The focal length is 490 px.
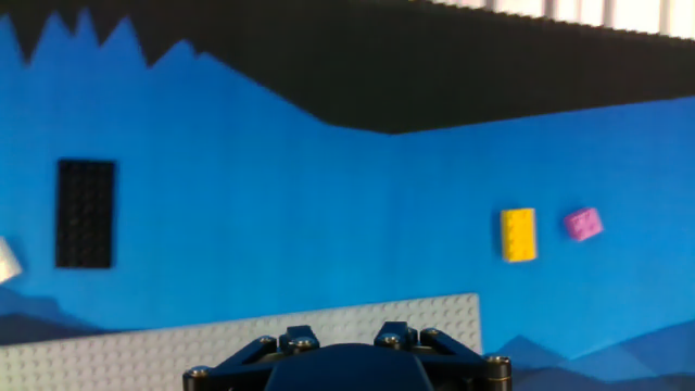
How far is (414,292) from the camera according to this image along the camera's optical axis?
313 millimetres

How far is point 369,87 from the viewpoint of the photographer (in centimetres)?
30.3

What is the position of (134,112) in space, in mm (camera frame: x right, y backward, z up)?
(-128, -290, 53)

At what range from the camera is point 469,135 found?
0.31 m

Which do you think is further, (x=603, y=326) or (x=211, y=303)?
(x=603, y=326)

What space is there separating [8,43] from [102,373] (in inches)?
7.89

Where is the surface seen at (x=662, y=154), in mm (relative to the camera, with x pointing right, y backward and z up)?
(205, -324, 31)

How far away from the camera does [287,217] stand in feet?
0.99

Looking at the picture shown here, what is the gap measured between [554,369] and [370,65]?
23.1 cm

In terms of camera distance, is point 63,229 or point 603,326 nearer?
point 63,229

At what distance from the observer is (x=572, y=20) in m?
0.31

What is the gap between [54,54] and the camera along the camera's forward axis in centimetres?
28.4

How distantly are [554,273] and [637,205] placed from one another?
0.07 m

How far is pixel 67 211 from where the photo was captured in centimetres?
28.8

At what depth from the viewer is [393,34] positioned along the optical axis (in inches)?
11.91

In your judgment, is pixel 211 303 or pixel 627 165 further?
pixel 627 165

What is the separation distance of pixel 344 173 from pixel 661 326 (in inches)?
9.38

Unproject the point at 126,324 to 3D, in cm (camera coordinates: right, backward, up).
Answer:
(-13.6, -29.7, -7.3)

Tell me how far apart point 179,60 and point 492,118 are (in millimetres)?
195

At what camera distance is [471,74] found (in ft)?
1.01

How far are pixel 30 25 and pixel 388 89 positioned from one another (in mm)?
211
